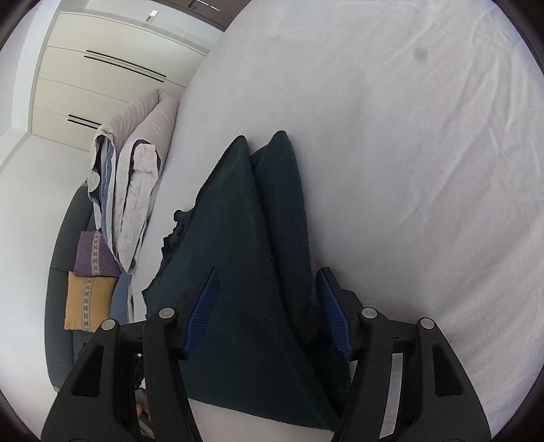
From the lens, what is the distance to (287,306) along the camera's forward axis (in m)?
0.121

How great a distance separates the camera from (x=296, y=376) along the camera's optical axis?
9.9 cm

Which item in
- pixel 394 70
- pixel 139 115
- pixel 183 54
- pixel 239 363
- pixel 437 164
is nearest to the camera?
pixel 437 164

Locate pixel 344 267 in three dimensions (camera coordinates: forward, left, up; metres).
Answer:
(0.105, -0.041, -0.026)

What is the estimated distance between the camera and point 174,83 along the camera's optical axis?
1614 mm

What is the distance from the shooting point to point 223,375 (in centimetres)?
14.4

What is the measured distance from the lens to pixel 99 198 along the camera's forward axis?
0.749 m

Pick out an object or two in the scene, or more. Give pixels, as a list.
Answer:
- stacked folded layers (238, 221)

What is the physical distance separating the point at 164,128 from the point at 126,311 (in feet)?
2.935

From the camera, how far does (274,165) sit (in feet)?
0.531

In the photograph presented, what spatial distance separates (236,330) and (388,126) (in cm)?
17.9

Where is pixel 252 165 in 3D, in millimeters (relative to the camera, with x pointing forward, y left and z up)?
(193, 15, 50)

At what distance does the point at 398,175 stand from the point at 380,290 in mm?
58

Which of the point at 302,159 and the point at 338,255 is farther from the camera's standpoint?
the point at 302,159

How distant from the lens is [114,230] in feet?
2.485

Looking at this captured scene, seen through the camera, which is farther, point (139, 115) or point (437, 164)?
point (139, 115)

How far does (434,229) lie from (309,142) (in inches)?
4.34

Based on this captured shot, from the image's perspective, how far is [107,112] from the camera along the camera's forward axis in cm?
155.9
